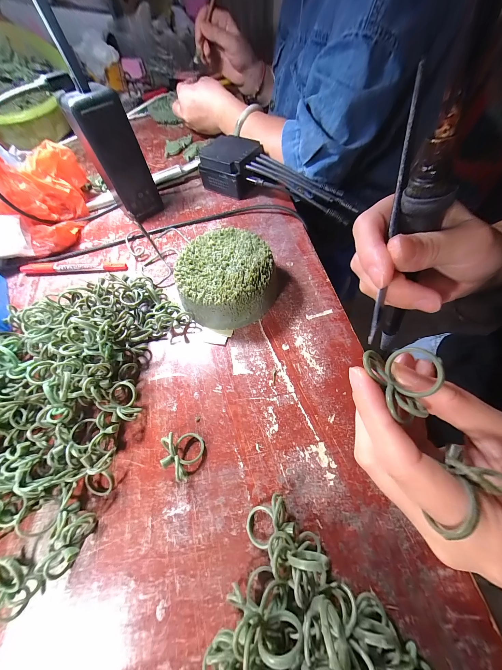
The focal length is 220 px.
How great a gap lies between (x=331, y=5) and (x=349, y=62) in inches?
3.87

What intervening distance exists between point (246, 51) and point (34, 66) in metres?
0.429

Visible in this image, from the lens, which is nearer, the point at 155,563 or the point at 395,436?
the point at 395,436

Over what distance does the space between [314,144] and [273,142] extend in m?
0.086

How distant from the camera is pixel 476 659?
0.119 m

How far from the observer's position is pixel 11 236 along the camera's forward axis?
28.2 cm

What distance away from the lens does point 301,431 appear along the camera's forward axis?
0.179 metres

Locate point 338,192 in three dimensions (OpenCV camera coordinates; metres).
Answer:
(0.121, -0.197, 0.305)

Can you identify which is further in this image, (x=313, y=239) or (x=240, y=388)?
(x=313, y=239)

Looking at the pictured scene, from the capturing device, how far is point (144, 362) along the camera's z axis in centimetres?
22.2

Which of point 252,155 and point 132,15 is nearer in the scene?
point 252,155

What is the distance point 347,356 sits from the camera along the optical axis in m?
0.208

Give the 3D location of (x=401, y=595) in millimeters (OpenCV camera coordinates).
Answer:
(90, 156, 132)

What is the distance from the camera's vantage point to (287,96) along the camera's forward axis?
16.17 inches

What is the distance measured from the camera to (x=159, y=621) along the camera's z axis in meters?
0.135

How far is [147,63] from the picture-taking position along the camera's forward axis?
0.667 m

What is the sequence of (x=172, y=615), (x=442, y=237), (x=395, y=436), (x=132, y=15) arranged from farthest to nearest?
(x=132, y=15), (x=172, y=615), (x=442, y=237), (x=395, y=436)

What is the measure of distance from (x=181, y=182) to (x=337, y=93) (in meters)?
0.252

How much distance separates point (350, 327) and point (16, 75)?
0.753m

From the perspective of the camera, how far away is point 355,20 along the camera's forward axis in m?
0.239

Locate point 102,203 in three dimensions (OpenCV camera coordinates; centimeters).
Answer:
(-23.9, -21.1, 35.6)

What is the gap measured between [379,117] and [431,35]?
0.320 ft

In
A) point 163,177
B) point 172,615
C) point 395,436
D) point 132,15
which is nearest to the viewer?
point 395,436
